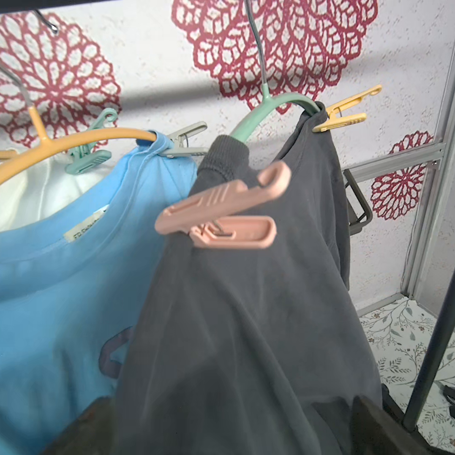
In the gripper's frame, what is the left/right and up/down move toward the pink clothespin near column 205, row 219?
Left: 1.4 cm; up: 4.5 cm
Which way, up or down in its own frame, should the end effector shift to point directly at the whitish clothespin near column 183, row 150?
Up
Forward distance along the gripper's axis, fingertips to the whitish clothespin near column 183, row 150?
23.4 cm
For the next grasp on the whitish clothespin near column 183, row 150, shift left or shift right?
Left
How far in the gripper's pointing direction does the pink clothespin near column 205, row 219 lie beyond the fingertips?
5.0 cm
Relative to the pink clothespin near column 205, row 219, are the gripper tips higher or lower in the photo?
Lower
